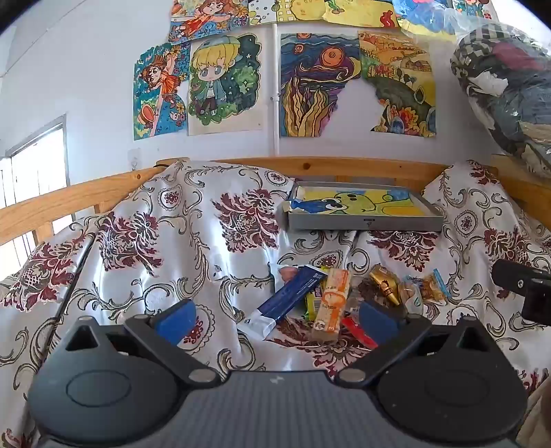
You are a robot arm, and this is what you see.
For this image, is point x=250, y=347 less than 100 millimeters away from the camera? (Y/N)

N

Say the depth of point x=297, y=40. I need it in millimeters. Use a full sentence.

Along the camera's viewing axis, point x=297, y=40 is 652 millimeters out.

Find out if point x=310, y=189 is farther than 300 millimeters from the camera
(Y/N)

Y

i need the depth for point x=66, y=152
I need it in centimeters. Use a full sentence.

The camera sees point x=66, y=152 at a depth of 87.7 centimeters.

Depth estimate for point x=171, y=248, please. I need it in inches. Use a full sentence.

The distance from the camera to point x=171, y=248 is 17.3 inches.

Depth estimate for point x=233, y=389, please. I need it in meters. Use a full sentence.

Point x=233, y=389 is at a depth of 0.054 meters.

